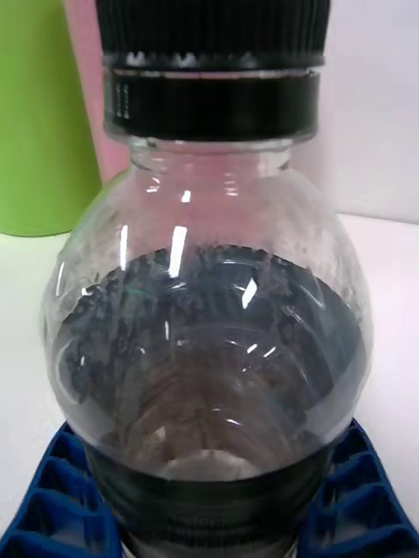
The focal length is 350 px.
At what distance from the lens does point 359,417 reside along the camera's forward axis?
0.19 m

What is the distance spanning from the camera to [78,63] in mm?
223

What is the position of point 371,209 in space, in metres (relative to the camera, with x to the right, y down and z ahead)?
(0.186, -0.081, 0.384)

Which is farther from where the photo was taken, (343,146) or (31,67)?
(343,146)

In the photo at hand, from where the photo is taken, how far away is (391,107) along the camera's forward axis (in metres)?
0.32

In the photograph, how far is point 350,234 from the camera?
35.9 cm

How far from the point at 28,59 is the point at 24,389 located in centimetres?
25.9

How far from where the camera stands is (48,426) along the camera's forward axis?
18.5cm

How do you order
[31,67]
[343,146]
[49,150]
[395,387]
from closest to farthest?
[395,387], [31,67], [49,150], [343,146]

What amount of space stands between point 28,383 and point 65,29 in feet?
0.93

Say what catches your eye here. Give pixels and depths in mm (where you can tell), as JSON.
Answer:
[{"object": "white counter", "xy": [384, 288], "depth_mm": 283}, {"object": "pink bin", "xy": [87, 88], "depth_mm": 227}, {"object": "PET bottle", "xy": [209, 331]}, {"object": "lime green bin", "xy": [39, 122], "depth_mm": 304}]

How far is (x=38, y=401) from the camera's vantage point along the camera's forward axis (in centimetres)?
19.8

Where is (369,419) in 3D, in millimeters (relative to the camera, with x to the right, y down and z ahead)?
(90, 76, 187)

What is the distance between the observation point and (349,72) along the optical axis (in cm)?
32.2

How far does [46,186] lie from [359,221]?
1.090ft

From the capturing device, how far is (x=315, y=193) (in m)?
0.39

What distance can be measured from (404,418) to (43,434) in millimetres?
196

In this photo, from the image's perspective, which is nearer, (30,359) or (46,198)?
(30,359)
